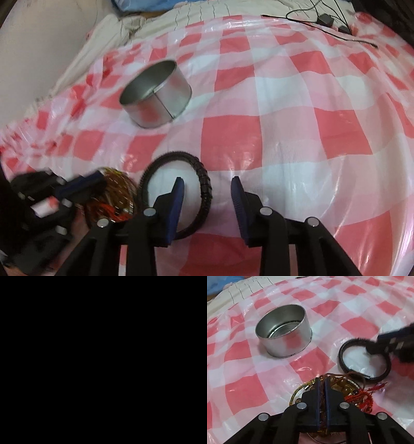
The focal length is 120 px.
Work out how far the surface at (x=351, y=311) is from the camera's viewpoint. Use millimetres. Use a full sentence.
The surface at (x=351, y=311) has a depth from the camera of 230 mm.
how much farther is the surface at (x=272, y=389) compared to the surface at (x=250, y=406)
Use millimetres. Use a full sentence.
The camera's distance to the surface at (x=272, y=389) is greater than its distance to the surface at (x=250, y=406) by 24 mm.
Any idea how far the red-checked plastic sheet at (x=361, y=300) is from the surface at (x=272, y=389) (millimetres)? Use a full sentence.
The Euclidean distance from the red-checked plastic sheet at (x=361, y=300) to the surface at (x=272, y=389) measures 261 mm.
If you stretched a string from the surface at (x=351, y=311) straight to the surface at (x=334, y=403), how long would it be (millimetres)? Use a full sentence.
The actual distance between the surface at (x=351, y=311) and the surface at (x=334, y=403) is close to 207 mm.
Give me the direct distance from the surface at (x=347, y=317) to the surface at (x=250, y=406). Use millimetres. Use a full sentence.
The distance separating the surface at (x=347, y=317) and the surface at (x=250, y=406) is roughly 222 mm.
